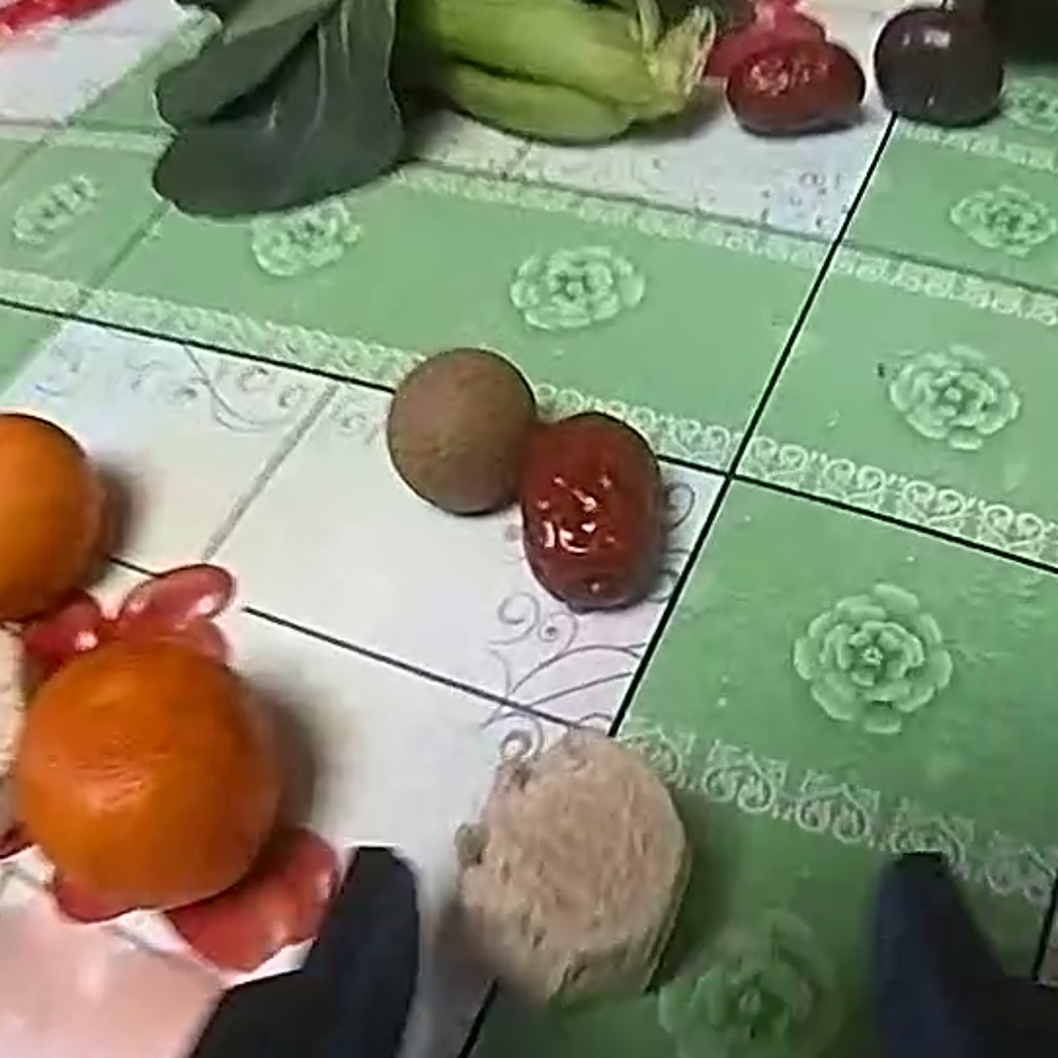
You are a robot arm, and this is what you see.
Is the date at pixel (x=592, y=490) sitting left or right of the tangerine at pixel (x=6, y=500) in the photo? right
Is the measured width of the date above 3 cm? No.
